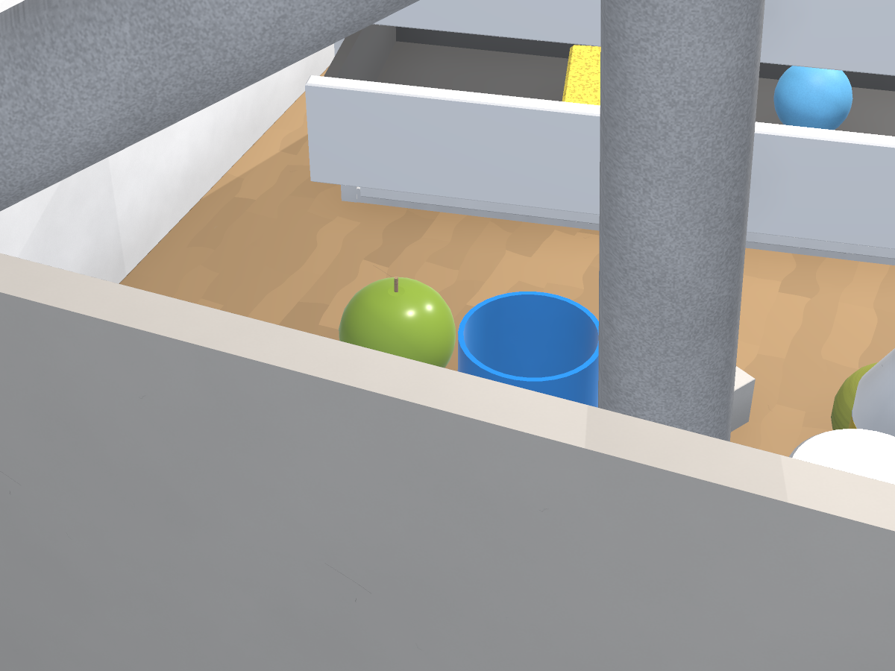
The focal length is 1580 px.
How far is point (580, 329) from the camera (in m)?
0.875
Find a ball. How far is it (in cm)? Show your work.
Pixel: (813, 98)
Endpoints: (774, 94), (852, 101)
Size in pixels = sqrt((852 - 774)**2 + (101 - 94)**2) = 78 px
Physical size ~ 4.9 cm
Depth = focal length * physical size / size in pixels = 1580 * 4.9 / 78 = 99.3 cm
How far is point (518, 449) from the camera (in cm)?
50.0
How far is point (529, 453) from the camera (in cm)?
49.9
